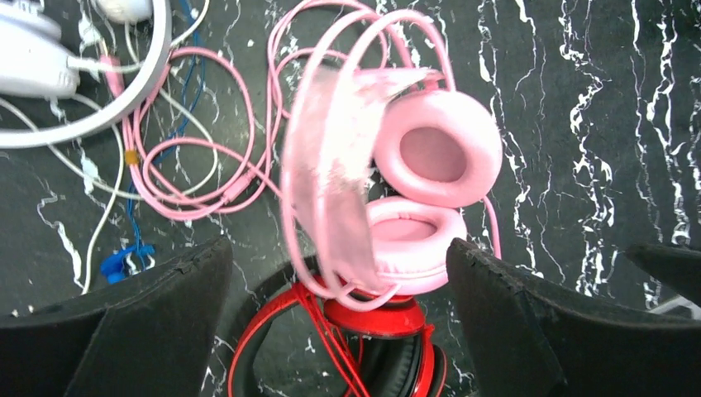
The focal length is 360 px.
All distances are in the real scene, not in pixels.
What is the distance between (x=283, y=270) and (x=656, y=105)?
46.7cm

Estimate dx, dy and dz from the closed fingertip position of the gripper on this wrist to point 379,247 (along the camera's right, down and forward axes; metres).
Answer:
(0.027, 0.015, 0.106)

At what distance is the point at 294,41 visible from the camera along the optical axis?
31.1 cm

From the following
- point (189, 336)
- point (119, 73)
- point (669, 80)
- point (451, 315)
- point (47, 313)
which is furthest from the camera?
point (669, 80)

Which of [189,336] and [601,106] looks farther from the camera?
[601,106]

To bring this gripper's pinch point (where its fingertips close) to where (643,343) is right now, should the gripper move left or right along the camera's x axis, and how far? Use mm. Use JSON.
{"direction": "right", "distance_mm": 46}

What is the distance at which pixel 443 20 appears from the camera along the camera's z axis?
34.1 centimetres

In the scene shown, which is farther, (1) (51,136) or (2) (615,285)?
(2) (615,285)

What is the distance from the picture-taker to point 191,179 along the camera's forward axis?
304 millimetres

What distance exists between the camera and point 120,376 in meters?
0.07

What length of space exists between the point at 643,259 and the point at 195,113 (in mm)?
326

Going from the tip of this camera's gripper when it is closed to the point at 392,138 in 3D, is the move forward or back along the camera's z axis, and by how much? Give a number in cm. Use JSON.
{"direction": "forward", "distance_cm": 14.1}

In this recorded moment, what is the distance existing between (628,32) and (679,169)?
182 millimetres

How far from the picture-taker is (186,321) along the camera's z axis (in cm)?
10.6

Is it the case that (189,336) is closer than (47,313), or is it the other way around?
(47,313)

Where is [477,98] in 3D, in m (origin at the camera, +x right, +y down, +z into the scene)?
(0.134, -0.104, 0.359)

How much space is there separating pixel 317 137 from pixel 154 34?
0.17 meters

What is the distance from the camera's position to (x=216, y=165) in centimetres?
30.7

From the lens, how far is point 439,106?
0.824ft

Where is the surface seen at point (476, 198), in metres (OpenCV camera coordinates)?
(0.107, -0.003, 0.288)

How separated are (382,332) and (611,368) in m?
0.22

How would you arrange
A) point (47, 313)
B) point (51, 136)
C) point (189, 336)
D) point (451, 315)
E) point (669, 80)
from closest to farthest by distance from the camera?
point (47, 313)
point (189, 336)
point (51, 136)
point (451, 315)
point (669, 80)

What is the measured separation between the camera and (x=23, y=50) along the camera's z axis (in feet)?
0.70

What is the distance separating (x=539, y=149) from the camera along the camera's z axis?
1.257 ft

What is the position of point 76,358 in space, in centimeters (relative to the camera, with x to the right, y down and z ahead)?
(-4.8, 2.8, 6.3)

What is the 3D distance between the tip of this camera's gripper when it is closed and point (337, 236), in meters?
0.02

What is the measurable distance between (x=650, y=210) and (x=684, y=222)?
0.191 feet
